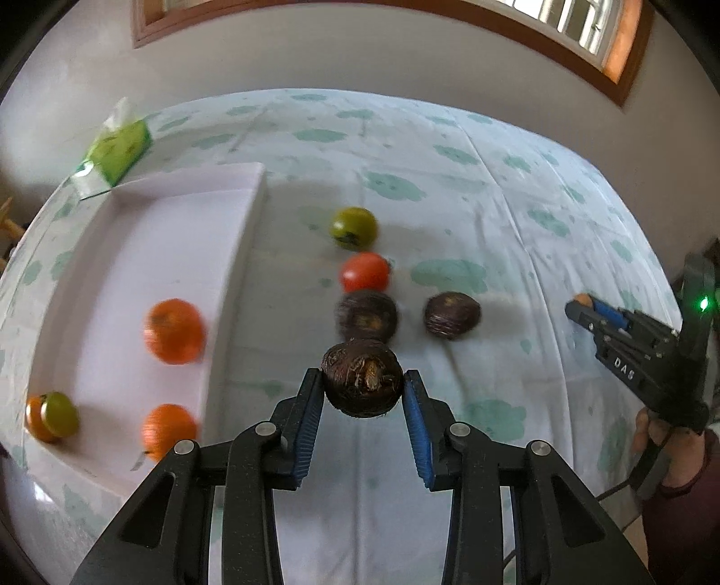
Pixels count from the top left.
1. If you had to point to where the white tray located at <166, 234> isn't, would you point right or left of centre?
right
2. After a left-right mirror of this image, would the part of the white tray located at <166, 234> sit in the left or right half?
right
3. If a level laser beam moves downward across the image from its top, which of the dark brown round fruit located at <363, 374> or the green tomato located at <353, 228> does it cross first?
the green tomato
